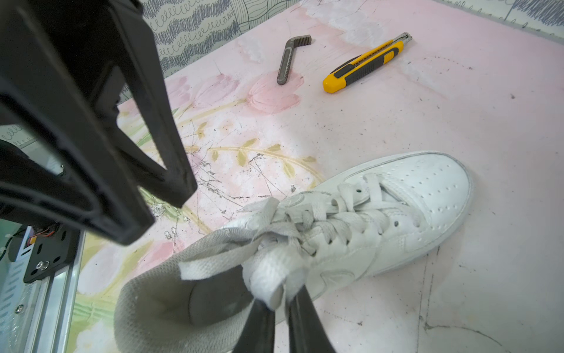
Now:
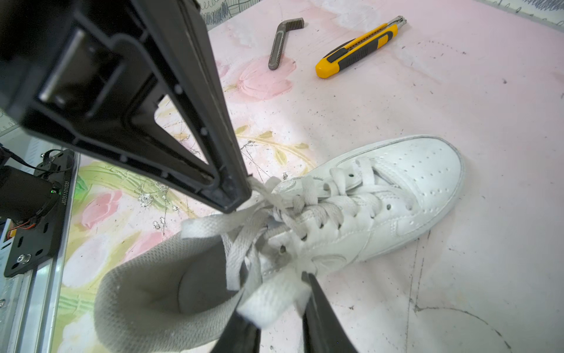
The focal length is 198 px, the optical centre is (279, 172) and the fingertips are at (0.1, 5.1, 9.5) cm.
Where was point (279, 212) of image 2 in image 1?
[289, 227]
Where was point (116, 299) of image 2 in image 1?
[134, 309]
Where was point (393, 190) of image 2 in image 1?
[400, 207]
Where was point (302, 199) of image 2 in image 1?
[311, 214]
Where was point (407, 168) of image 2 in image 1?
[414, 185]
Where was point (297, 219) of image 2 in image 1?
[306, 234]
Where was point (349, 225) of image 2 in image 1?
[357, 241]
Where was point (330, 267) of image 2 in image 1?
[338, 282]
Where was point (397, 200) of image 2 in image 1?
[405, 217]
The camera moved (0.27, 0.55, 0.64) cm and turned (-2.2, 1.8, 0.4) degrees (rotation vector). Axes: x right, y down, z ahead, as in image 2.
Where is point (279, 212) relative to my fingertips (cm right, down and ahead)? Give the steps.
In image 1: (289, 227)
Lens distortion: small
Corrected for the turn = (289, 227) rotated by (2.2, -1.8, -0.4) degrees = (283, 219)
Parallax in y = 219 − 212 = 7 px, too small to triangulate
Depth ≈ 10.8 cm
Right of the camera ≈ 0.0 cm
Down from the camera ≈ 2.0 cm
From the fingertips = (right, down, depth) − fingertips = (0.0, 2.0, 10.8) − (0.1, 5.1, 9.5) = (-0.1, -3.1, 1.3) cm
Would the fingertips close on that exact spot? no
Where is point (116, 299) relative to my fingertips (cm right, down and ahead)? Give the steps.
In image 1: (134, 309)
Lens distortion: small
Corrected for the turn = (134, 309) rotated by (2.2, -1.8, -0.4) degrees = (129, 302)
Parallax in x = 129 − 116 = 13 px
Pixels from centre = 129 − 279 = -150 px
Depth = (focal length × move right − pixels from centre × move ahead) ÷ parallax = (198 × 0.27 − (-150) × 0.64) ÷ 13 = (53.46 − (-96)) ÷ 13 = 149.46 ÷ 13 = 11.5 cm
Right of the camera ≈ -9.5 cm
Down from the camera ≈ 6.9 cm
From the fingertips = (right, down, depth) − fingertips = (-9.5, 6.9, 11.5) − (0.1, 5.1, 9.5) = (-9.6, 1.8, 2.0) cm
Would the fingertips close on that exact spot? no
